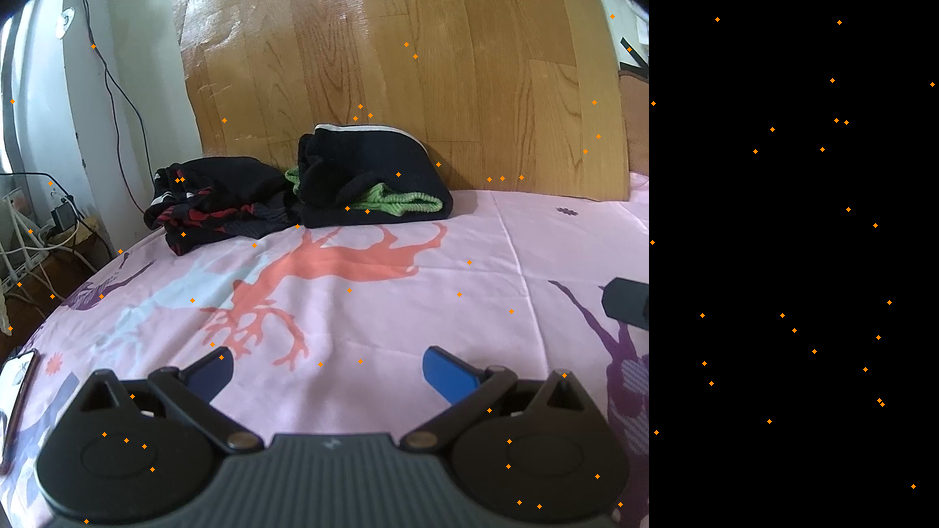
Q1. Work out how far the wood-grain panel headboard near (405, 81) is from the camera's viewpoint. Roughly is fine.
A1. 38 centimetres

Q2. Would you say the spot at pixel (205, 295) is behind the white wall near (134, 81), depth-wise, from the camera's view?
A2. nope

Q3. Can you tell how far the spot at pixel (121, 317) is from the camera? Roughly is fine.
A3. 25 centimetres

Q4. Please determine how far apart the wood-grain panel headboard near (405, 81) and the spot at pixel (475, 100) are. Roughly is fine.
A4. 11 centimetres

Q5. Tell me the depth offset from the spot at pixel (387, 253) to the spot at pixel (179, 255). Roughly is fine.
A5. 8 centimetres

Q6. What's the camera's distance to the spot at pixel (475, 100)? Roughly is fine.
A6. 36 centimetres

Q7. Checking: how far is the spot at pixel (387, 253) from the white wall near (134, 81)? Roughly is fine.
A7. 65 centimetres

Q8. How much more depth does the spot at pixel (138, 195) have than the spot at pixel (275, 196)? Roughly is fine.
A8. 19 centimetres

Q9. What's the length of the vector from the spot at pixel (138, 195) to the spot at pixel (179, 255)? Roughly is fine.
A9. 37 centimetres

